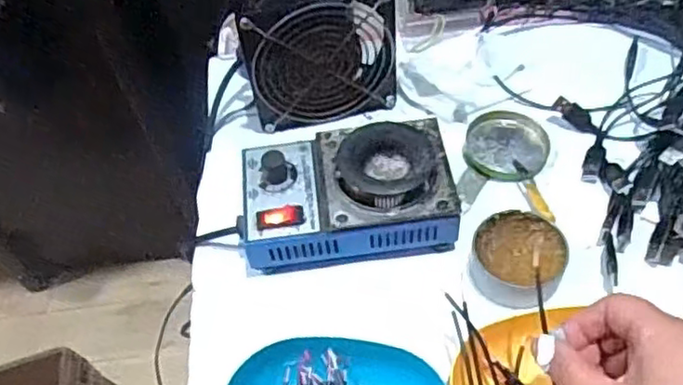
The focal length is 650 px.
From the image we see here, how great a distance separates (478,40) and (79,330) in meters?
0.75

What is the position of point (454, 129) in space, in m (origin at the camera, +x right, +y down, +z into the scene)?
(0.094, -0.052, 0.545)

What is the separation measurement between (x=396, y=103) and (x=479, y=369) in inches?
10.20

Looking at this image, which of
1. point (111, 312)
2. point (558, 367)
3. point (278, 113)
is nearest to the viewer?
point (558, 367)

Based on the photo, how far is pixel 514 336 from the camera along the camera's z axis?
0.41m

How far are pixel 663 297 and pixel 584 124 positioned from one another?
0.16 m

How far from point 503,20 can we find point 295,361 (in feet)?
1.28

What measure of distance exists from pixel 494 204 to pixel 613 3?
256 millimetres

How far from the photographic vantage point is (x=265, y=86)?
0.53m

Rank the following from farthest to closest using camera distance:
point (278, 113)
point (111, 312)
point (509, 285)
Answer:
point (111, 312) → point (278, 113) → point (509, 285)

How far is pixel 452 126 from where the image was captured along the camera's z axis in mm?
547

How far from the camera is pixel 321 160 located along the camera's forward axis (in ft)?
1.58

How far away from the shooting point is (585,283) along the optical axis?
45.5 cm

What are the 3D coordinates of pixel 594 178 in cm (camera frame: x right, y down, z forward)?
(19.5, -1.1, 50.2)

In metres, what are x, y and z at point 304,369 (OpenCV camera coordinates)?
(-0.024, 0.112, 0.412)

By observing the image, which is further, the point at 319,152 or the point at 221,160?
the point at 221,160

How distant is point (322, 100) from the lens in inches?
21.57

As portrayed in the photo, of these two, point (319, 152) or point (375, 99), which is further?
point (375, 99)

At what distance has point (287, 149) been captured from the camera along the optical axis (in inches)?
19.52

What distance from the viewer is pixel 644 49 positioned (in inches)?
23.24

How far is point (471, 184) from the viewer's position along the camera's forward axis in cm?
50.6

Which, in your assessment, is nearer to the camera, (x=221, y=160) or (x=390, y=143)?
(x=390, y=143)

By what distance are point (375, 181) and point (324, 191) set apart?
0.04 m
